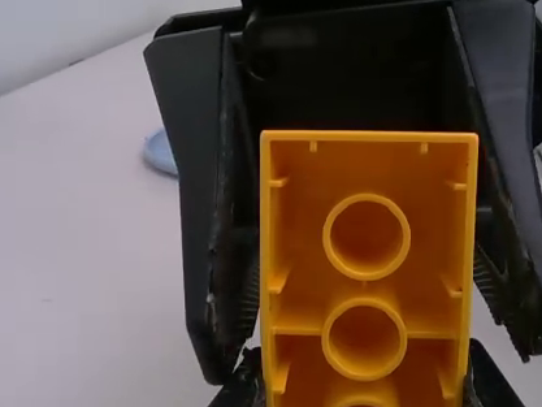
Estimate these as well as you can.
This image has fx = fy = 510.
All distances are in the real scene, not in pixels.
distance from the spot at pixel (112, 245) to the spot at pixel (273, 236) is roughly 35.1 cm
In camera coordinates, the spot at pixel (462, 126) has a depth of 10.5 cm.
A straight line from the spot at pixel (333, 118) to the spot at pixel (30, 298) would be 28.6 cm long.
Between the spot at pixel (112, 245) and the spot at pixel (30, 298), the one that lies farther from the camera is the spot at pixel (112, 245).
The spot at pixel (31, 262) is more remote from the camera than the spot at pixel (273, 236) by 29.8 cm.
